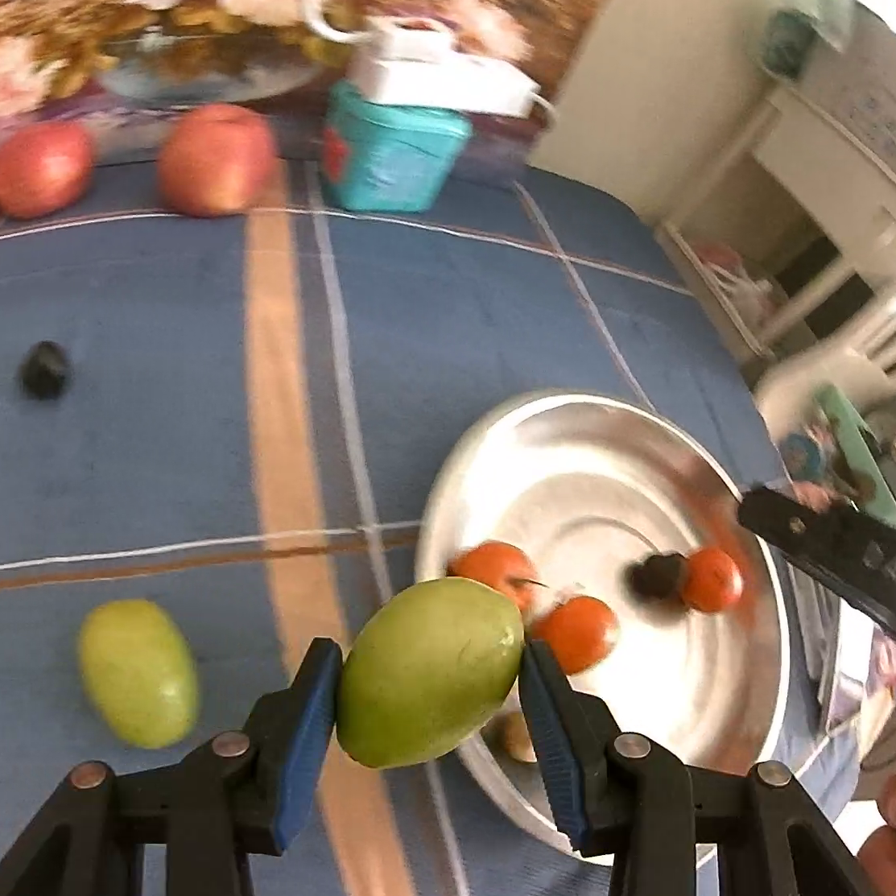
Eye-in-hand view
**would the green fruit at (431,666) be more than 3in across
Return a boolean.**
false

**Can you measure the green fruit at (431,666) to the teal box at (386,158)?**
Roughly 12.1in in a straight line.

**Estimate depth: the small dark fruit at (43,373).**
6.6in from the camera.

